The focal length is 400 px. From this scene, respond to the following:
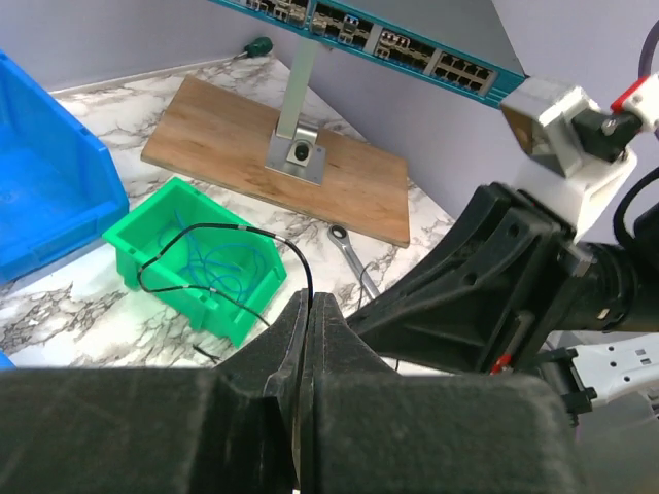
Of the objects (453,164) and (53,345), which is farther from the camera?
(453,164)

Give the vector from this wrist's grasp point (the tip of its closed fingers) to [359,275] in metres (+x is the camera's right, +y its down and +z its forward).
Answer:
(0.048, 0.017, 0.466)

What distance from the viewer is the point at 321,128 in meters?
0.772

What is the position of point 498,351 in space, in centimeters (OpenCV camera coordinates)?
(9.2, 5.5, 22.2)

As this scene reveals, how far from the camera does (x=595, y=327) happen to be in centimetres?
23.2

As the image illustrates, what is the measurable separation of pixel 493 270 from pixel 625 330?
0.369 ft

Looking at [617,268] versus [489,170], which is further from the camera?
[489,170]

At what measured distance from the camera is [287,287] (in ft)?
1.831

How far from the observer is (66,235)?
16.85 inches

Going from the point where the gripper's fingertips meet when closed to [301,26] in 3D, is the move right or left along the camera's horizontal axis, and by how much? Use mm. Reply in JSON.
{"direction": "left", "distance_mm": 25}

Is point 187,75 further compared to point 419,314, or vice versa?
point 187,75

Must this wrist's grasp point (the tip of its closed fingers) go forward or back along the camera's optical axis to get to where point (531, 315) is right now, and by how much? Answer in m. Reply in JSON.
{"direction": "forward", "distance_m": 0.062}

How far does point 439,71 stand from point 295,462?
438 mm

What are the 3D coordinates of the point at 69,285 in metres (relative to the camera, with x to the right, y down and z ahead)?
(-0.294, 0.038, 0.447)

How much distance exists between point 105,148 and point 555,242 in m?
0.441

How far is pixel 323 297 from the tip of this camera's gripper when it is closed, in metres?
0.017

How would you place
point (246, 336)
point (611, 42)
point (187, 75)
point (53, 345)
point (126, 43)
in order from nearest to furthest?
point (53, 345)
point (246, 336)
point (611, 42)
point (126, 43)
point (187, 75)

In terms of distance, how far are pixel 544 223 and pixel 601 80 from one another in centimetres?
52.5

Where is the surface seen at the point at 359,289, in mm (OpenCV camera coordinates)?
(41, 56, 604)

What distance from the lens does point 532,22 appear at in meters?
0.589

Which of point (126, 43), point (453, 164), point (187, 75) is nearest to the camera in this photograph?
point (126, 43)

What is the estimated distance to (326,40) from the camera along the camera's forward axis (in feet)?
1.342

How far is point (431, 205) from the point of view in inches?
31.16

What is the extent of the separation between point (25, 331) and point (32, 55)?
1.278 ft

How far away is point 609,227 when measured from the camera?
2.130 feet

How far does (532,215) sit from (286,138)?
0.503 meters

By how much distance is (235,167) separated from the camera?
2.062ft
